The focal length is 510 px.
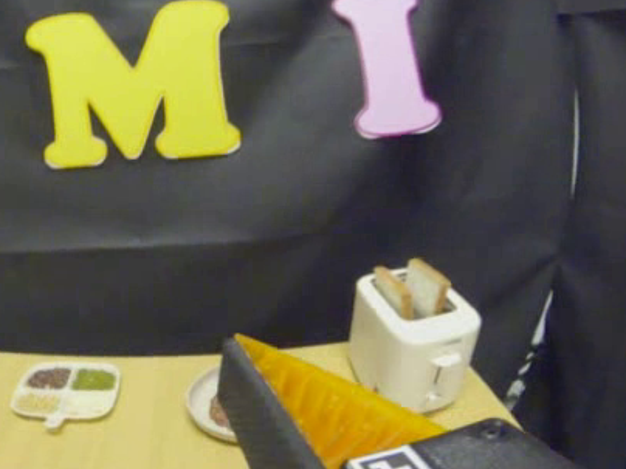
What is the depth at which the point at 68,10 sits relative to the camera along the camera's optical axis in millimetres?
722

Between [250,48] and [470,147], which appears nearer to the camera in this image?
[250,48]

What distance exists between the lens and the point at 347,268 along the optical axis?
0.98 metres

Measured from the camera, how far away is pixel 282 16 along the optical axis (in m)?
0.82

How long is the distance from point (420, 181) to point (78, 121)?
0.66 m

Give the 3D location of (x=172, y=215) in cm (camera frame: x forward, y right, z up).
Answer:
(86.9, -25.0, 3.7)

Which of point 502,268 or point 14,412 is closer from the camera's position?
point 14,412

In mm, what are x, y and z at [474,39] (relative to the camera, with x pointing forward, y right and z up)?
(930, 372, 408)

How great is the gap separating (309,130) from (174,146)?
9.73 inches

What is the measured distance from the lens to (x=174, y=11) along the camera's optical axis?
77.8 centimetres

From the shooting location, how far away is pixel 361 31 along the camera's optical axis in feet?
2.86

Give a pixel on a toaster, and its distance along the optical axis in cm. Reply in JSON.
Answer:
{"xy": [412, 339], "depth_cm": 60.5}

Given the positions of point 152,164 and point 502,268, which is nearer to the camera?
point 152,164

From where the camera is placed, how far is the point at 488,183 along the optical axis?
1.01m

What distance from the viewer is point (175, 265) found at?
2.926 ft

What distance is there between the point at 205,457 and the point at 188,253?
1.448 feet

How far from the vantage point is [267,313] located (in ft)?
3.15

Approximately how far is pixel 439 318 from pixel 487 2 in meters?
0.73
